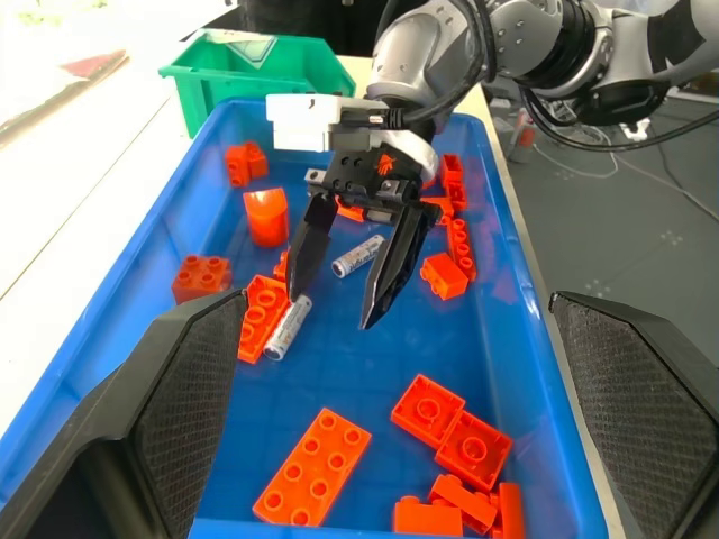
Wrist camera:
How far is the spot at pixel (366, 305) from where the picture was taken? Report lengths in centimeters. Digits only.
24.7

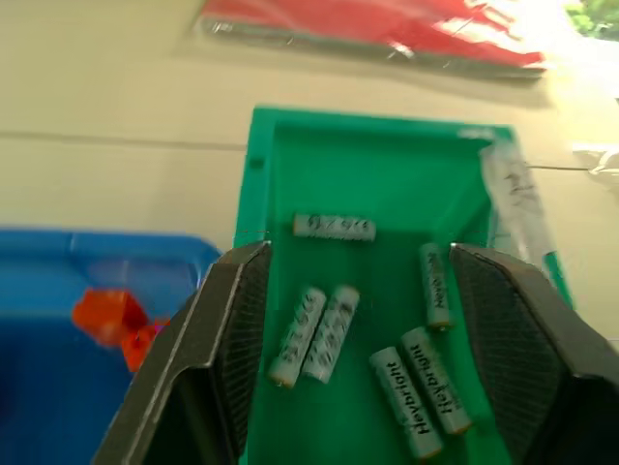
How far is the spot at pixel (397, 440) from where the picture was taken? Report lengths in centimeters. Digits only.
18.3

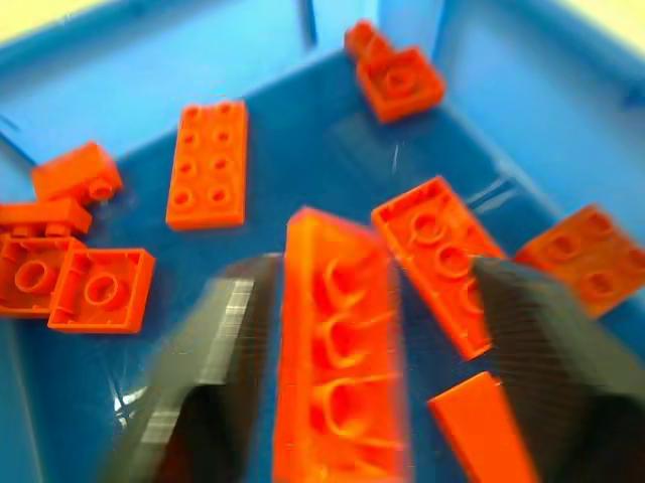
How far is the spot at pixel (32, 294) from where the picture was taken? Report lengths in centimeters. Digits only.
15.2

